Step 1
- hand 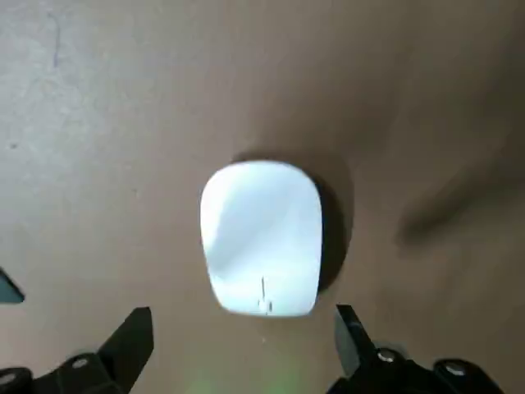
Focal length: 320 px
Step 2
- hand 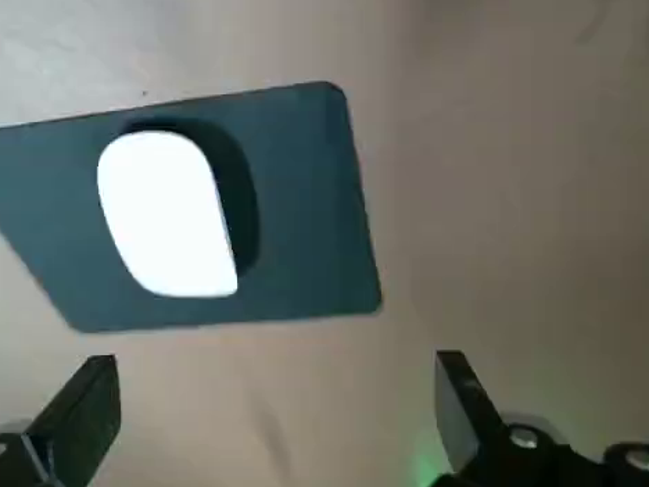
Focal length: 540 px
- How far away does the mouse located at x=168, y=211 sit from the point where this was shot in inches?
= 10.4
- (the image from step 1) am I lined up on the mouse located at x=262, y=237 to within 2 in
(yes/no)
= yes
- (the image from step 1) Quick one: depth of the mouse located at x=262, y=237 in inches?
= 6.1
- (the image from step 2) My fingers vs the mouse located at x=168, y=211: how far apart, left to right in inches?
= left by 2.5
